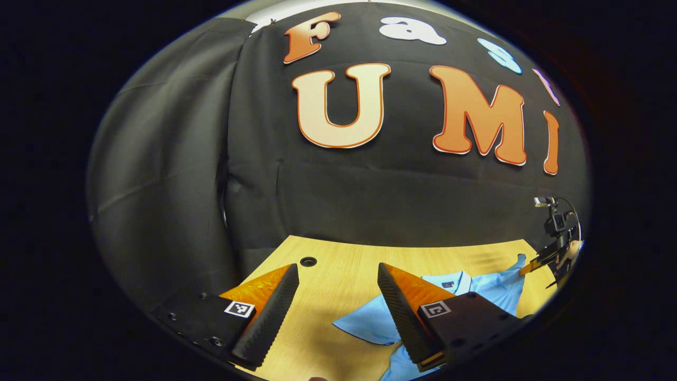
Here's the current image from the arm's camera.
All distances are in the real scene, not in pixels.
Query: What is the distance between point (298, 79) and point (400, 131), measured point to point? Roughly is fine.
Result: 15 in
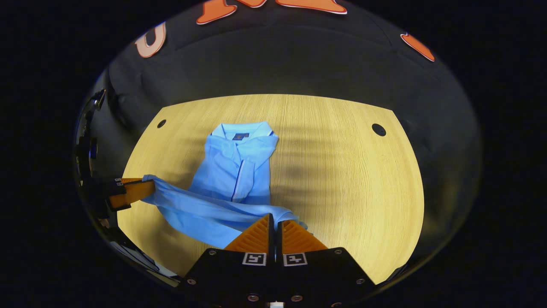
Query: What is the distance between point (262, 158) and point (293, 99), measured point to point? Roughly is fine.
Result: 11 in
